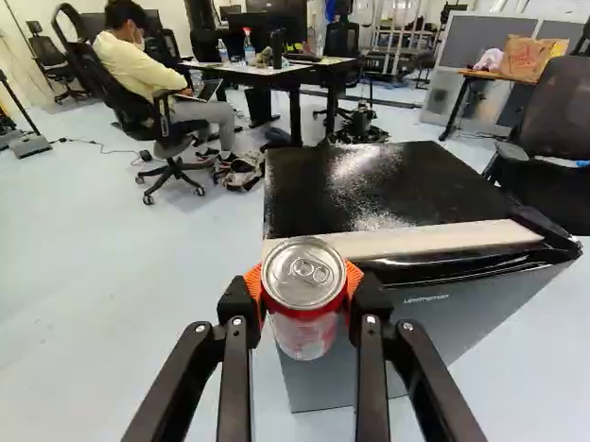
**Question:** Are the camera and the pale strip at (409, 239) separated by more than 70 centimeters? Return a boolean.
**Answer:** False

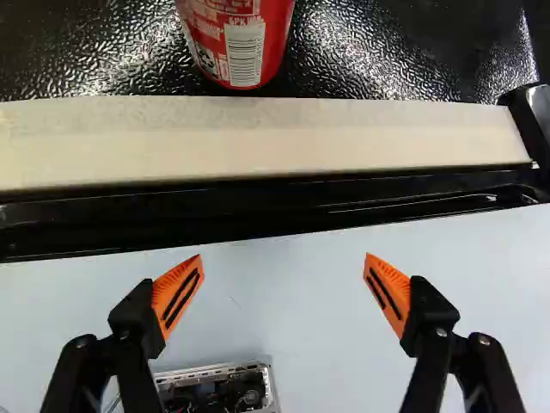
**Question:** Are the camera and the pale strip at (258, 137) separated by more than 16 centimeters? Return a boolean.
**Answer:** False

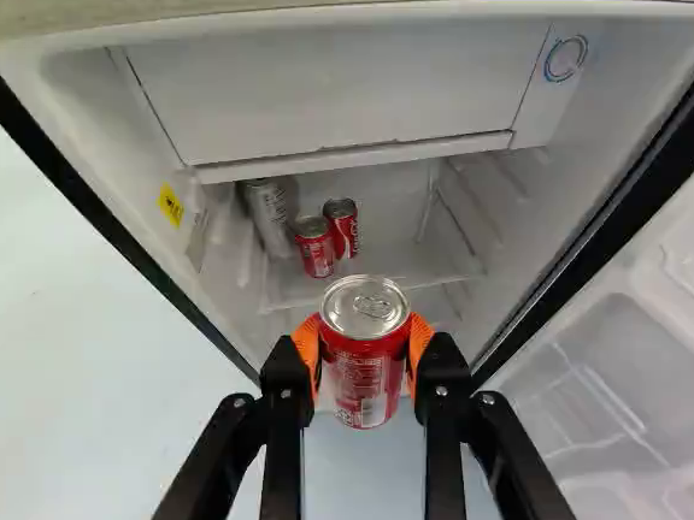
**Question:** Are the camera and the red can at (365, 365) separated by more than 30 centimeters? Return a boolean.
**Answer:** False

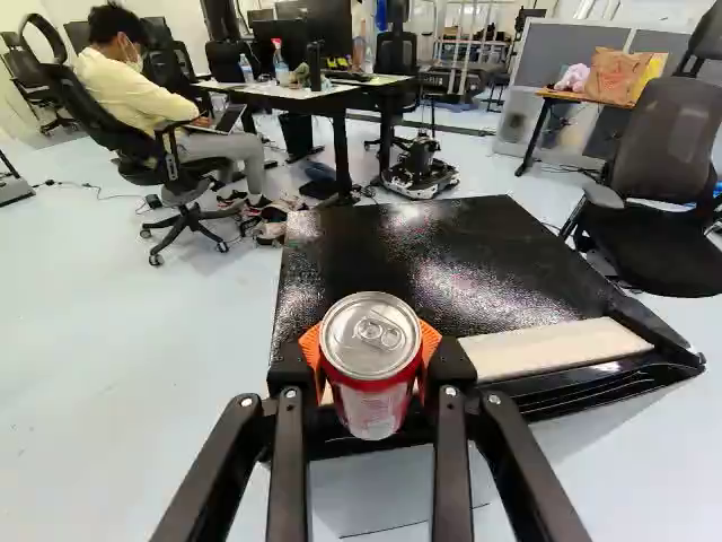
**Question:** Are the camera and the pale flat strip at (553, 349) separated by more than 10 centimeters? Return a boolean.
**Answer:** True

